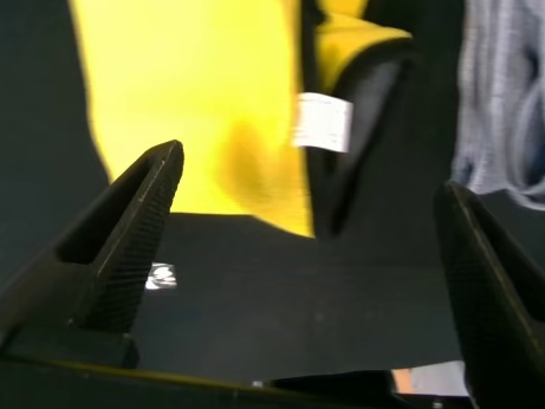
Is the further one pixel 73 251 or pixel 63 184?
pixel 63 184

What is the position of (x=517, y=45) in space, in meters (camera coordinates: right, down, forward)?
(0.127, -0.082, 0.195)

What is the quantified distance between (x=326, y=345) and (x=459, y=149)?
0.673ft

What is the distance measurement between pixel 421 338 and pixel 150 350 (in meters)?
0.246

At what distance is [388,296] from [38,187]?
278 millimetres

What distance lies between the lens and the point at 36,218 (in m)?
0.250

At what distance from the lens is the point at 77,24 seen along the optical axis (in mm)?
200

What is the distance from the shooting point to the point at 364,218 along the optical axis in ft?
0.933

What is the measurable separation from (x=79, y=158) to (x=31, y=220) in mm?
58

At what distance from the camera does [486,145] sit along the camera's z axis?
0.229 m

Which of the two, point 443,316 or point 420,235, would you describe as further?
point 443,316

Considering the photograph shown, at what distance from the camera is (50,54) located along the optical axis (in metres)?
0.205

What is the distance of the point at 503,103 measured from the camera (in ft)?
0.688

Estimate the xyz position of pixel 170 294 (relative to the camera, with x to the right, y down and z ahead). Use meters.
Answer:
(-0.079, 0.070, 0.297)

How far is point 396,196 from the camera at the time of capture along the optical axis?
0.279 meters

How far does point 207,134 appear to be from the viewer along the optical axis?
183mm

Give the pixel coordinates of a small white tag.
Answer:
(322, 121)

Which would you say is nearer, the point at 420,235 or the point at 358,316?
the point at 420,235
